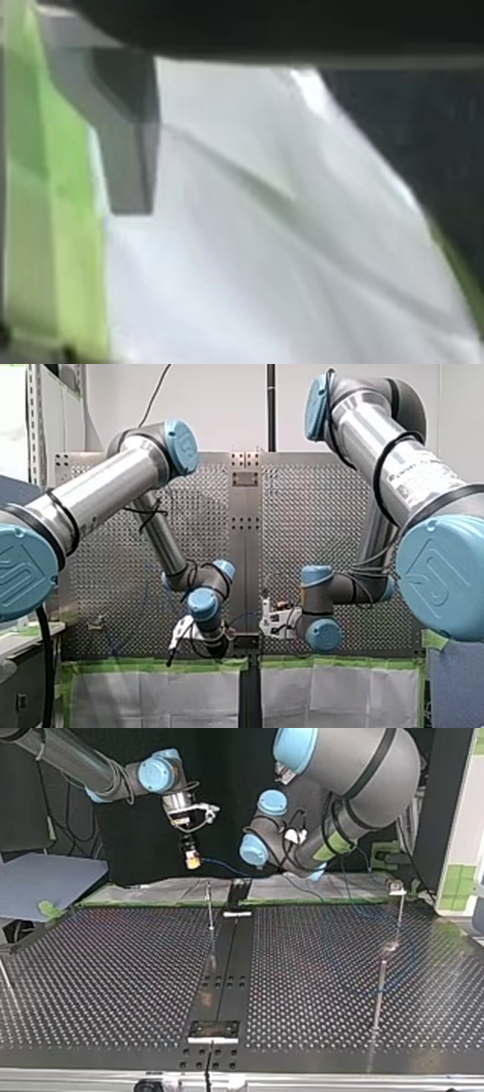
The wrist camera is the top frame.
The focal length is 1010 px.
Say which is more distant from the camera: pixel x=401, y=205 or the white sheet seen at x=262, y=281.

pixel x=401, y=205

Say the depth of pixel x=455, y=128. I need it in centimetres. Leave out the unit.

84.5

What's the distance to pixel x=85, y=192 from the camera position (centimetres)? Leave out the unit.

47.3

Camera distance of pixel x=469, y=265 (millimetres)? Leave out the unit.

824

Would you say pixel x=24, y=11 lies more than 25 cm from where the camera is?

yes

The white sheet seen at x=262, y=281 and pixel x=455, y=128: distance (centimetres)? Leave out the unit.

35.4

